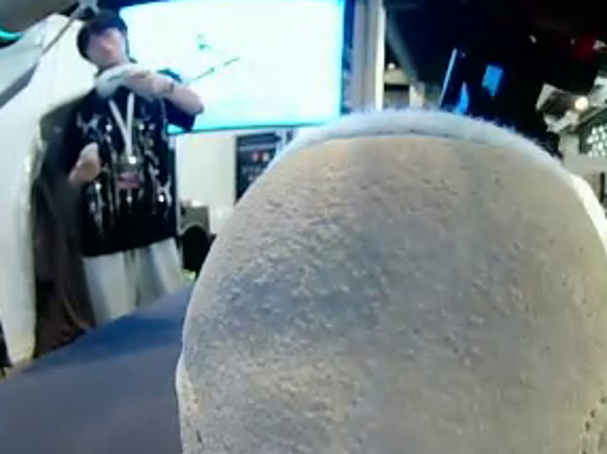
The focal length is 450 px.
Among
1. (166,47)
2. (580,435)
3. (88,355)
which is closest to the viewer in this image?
(580,435)

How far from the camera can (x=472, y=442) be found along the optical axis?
0.146 feet

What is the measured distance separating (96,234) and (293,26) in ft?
3.961

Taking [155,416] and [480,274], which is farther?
[155,416]

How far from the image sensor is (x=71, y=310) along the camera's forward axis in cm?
252.6

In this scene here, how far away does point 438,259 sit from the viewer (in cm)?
5.1

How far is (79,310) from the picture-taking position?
2.504 meters

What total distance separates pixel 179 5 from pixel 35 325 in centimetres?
215.8

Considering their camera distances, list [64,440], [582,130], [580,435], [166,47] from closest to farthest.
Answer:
[580,435] → [64,440] → [166,47] → [582,130]

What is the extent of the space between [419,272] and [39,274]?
10.443 ft

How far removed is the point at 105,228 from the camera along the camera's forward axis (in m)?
1.438

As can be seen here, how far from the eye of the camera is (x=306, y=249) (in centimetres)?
5.5

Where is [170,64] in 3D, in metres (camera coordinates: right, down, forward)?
(-0.627, -0.759, 1.900)

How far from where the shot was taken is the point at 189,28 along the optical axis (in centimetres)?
188.6

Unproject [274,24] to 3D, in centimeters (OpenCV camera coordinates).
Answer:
(-17.6, -93.5, 191.2)

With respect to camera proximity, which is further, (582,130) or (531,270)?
(582,130)

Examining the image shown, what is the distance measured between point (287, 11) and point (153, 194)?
1.022 m

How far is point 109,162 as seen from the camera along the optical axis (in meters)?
1.425

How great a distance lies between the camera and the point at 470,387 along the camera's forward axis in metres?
0.047

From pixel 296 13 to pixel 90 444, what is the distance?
203.2 cm

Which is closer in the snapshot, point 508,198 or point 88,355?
point 508,198

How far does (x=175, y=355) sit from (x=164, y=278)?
1.325 meters

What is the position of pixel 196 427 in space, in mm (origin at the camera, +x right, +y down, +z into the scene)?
(-16, 27, 58)
